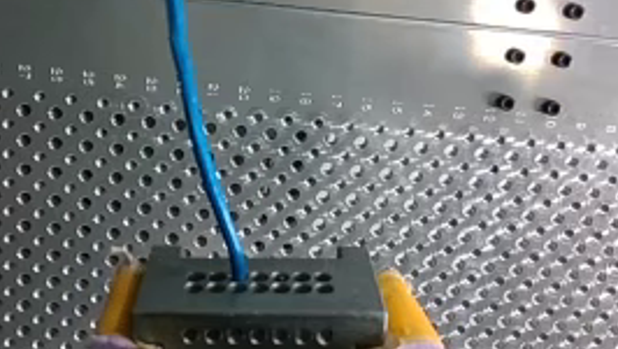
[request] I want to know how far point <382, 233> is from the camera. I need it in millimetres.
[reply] 484
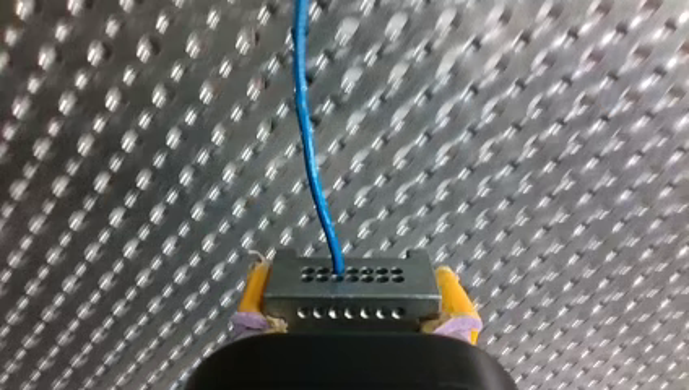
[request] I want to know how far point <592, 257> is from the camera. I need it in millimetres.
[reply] 264
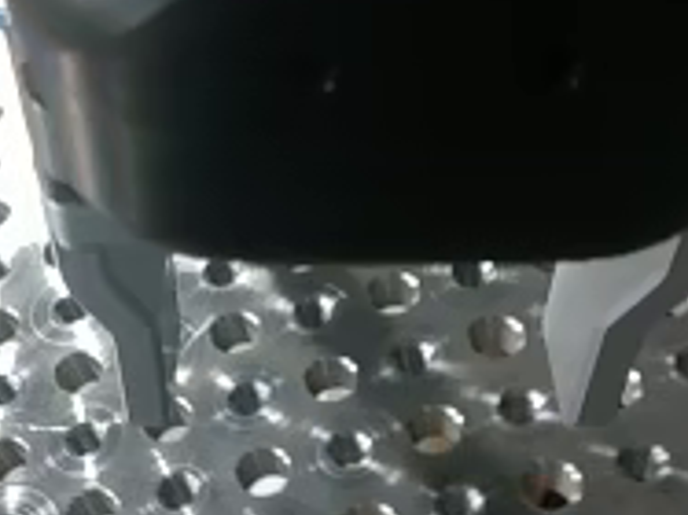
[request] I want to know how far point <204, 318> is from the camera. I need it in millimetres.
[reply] 197
